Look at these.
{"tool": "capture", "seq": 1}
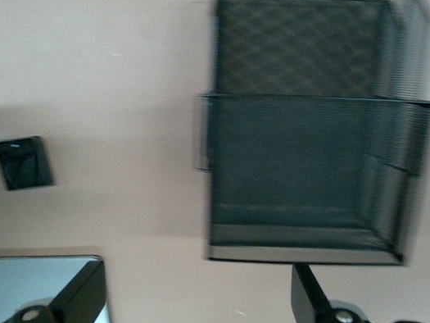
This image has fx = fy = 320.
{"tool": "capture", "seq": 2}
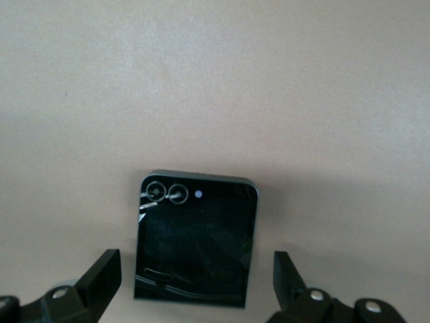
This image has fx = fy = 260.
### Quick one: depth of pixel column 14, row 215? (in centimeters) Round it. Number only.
17

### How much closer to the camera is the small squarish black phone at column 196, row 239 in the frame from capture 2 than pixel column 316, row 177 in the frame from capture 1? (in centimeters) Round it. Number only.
35

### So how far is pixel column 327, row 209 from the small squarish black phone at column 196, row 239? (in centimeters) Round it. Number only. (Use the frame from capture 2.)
9

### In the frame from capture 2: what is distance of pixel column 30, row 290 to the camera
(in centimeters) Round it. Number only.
18

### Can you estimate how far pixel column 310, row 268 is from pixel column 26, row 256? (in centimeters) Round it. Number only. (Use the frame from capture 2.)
19

